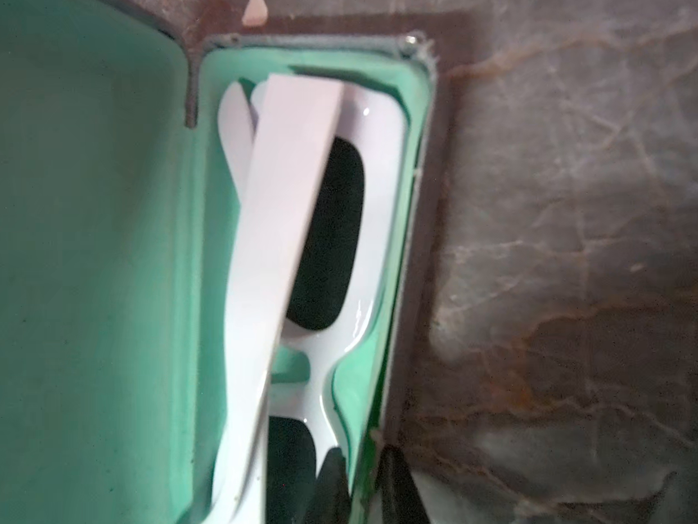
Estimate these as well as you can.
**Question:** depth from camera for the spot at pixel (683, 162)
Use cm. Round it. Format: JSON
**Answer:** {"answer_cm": 7}

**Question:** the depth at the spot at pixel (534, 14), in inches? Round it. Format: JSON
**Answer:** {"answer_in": 3}

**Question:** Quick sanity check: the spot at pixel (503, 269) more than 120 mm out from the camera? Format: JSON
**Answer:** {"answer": false}

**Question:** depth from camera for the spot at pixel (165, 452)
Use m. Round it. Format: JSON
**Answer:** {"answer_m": 0.12}

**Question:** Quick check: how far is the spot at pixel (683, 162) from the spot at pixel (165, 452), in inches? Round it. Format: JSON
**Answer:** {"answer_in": 6}

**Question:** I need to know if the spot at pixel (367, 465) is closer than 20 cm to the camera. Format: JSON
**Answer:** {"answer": true}

